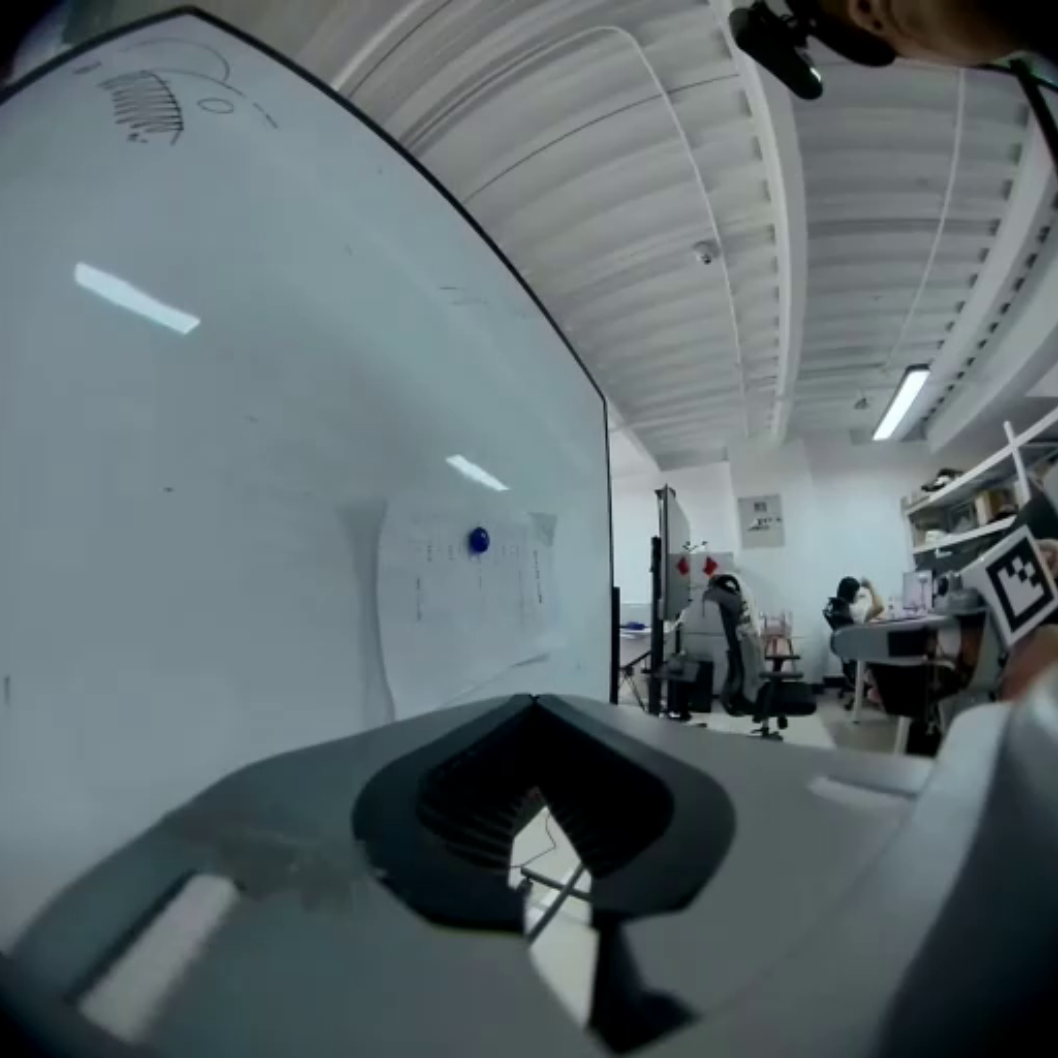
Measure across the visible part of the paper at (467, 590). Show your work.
Actual size ≈ 18.5 cm
Edges: (463, 513), (473, 687)
Size in pixels = √((473 − 463)² + (687 − 513)²) = 174 px
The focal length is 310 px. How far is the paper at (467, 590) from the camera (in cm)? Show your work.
Distance = focal length × actual size ÷ size in pixels = 310 × 18.5 ÷ 174 = 33.0 cm
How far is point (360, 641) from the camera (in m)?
0.21
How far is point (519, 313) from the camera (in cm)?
45.9
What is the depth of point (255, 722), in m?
0.14
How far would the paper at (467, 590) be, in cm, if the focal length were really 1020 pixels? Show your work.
Distance = focal length × actual size ÷ size in pixels = 1020 × 18.5 ÷ 174 = 108.4 cm
